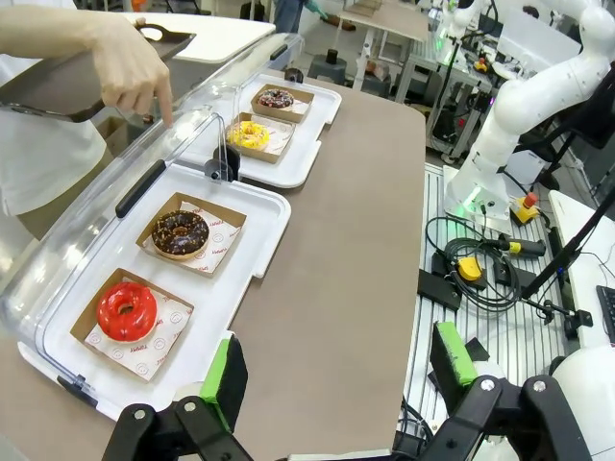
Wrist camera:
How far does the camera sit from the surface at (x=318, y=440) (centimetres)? ~39.6 centimetres
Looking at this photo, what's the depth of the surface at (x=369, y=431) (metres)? ~0.411 metres
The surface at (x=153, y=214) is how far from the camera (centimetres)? ~58.0 centimetres
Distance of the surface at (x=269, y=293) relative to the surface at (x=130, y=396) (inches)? ~10.2 inches
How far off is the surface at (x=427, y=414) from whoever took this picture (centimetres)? ~56.8 centimetres
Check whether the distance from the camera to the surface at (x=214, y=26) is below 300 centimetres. yes
